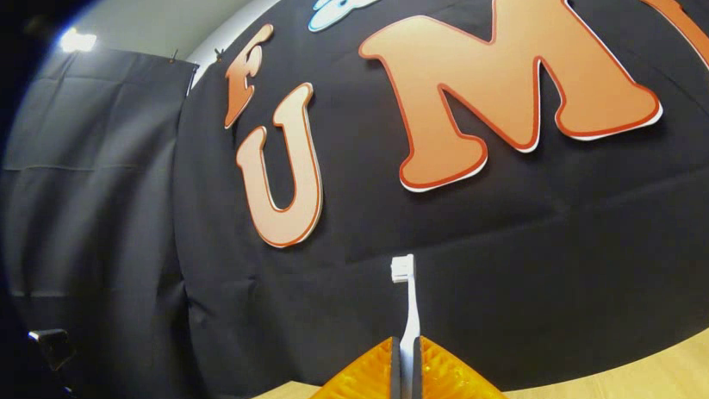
- Checking: how far is the spot at pixel <412, 233> from the spot at pixel <569, 271>, in inches? Use a full sentence.
- The real-world distance between the spot at pixel <412, 233> and the spot at pixel <569, 271> is approximately 8.7 in.
- i need the depth for the spot at pixel <237, 177>
(in inches) Use a full sentence.
- The estimated depth of the spot at pixel <237, 177> from the camera is 25.4 in.
- is the spot at pixel <559, 90> behind the spot at pixel <456, 311> depth-wise
Yes or no?
- no
